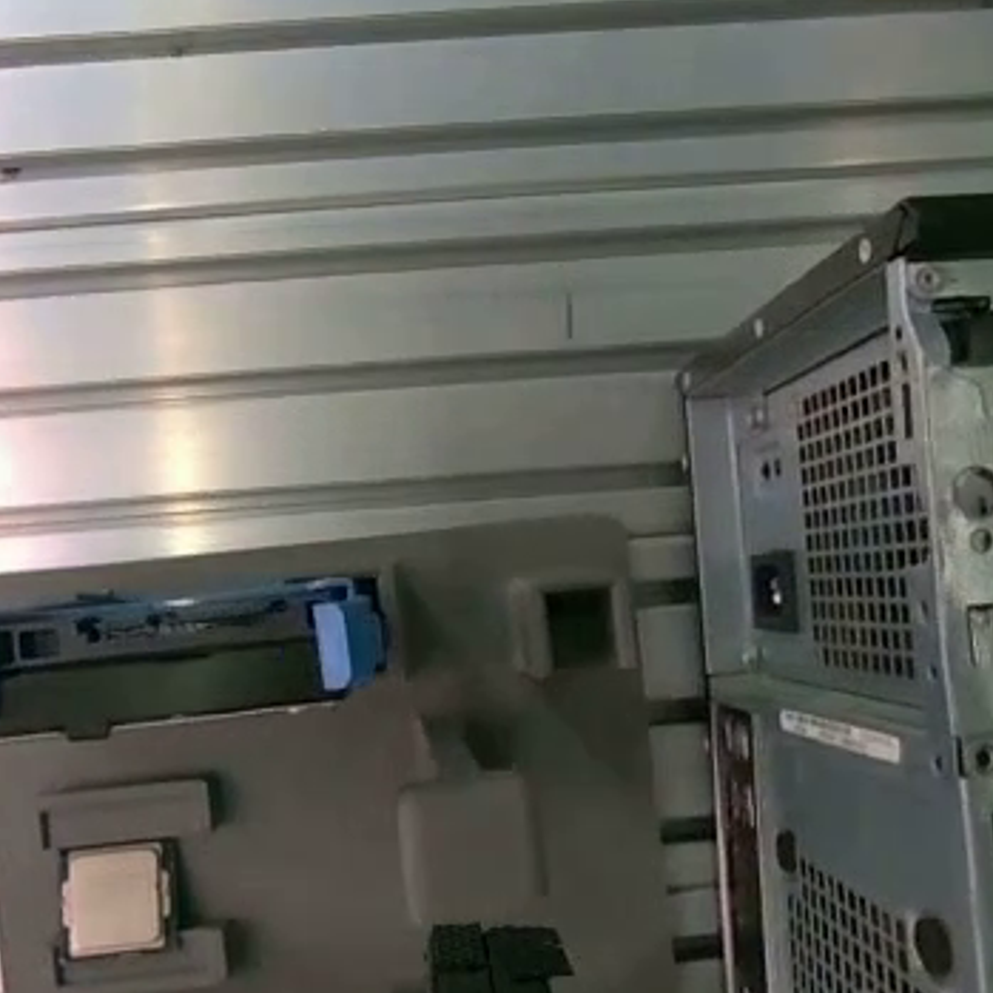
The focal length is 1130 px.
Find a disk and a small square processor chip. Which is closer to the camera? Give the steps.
Disk: at (112, 652), depth ≈ 22.2 cm
Small square processor chip: at (118, 900), depth ≈ 35.6 cm
Depths: 22.2 < 35.6
Closer: disk
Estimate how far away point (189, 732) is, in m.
0.366
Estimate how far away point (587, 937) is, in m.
0.369
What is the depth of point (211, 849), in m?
0.365
